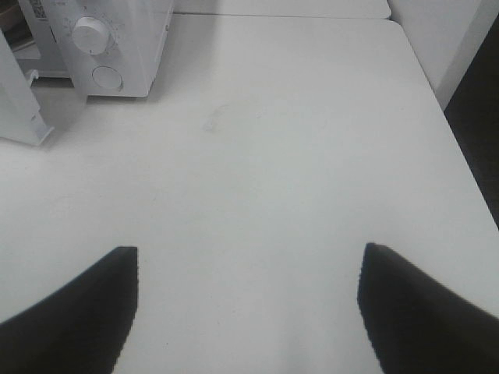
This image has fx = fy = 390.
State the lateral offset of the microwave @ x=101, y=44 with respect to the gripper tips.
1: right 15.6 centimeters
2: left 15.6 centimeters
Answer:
2
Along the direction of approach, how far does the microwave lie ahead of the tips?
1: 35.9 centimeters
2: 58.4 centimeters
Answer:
1
